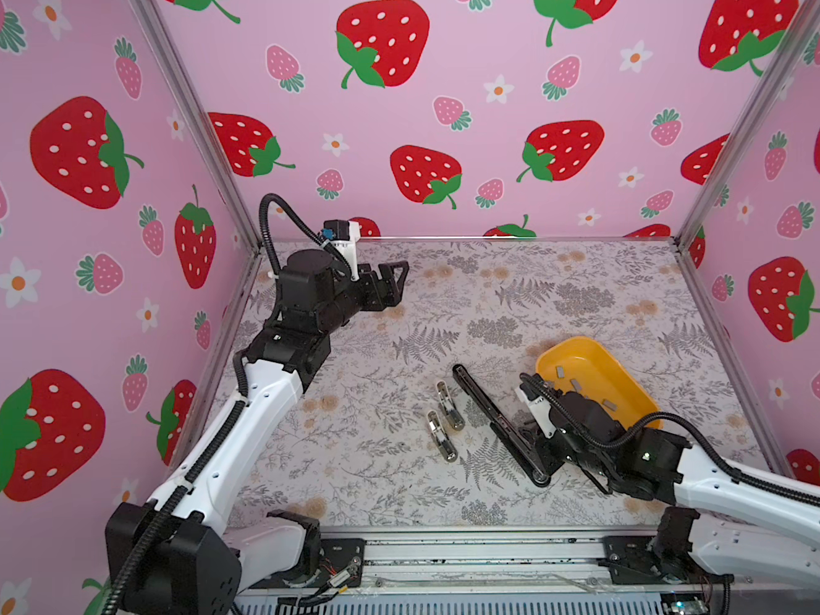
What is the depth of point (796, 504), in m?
0.468
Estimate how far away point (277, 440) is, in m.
0.892
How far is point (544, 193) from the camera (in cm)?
115.3
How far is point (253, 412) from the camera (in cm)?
48.3
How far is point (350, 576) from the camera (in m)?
0.733
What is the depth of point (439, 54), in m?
0.904
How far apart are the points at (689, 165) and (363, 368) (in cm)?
92.2
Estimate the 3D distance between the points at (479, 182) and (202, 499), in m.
0.908
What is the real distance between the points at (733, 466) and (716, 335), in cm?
66.8
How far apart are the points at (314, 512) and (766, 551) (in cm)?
68.5
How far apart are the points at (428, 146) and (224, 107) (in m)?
0.454
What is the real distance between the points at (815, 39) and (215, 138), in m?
1.226
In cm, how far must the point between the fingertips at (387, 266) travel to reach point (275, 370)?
29.8
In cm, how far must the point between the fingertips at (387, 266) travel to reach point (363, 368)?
32.0
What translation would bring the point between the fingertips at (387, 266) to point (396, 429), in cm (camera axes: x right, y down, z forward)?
0.0, 32.2, 13.1
